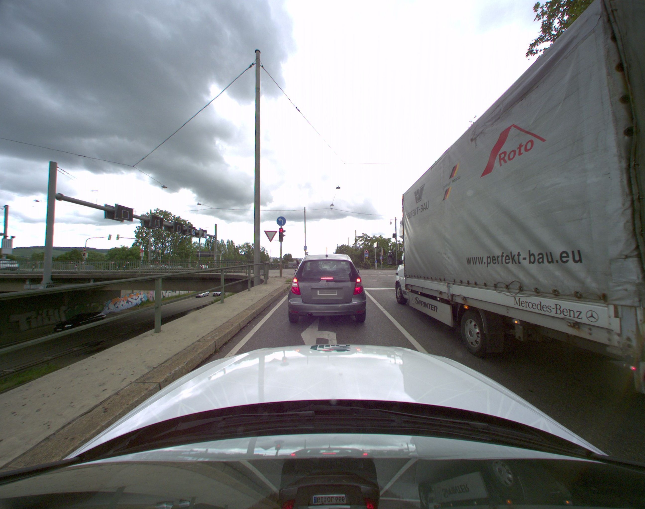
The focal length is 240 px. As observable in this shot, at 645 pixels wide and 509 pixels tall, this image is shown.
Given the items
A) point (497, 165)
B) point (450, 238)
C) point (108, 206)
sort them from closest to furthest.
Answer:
1. point (497, 165)
2. point (450, 238)
3. point (108, 206)

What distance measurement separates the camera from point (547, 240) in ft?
7.05

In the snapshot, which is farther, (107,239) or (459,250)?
(107,239)

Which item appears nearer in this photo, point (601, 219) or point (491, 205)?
point (601, 219)

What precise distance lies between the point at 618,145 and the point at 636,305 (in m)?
1.04

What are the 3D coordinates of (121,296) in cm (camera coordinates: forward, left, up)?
(4037, 3434, -721)

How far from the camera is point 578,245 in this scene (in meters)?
1.89

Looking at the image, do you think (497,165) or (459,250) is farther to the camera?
(459,250)

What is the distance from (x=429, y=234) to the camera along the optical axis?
4.56 m

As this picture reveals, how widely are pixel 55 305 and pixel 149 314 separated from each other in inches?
394

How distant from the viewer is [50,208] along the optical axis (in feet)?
54.8

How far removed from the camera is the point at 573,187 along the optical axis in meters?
1.90

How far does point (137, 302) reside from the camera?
1726 inches

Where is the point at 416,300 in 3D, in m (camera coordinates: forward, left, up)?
(5.79, -2.15, -1.12)

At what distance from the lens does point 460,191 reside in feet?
11.8

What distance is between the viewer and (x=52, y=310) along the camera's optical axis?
29624 mm

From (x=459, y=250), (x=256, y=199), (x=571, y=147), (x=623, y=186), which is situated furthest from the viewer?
(x=256, y=199)

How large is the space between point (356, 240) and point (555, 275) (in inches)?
2825

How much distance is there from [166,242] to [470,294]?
8830cm

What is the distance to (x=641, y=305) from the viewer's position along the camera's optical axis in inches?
59.6

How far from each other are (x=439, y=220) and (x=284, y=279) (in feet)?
35.4

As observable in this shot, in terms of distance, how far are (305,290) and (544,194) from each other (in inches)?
161

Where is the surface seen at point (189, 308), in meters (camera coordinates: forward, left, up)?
(41.35, 23.62, -9.34)
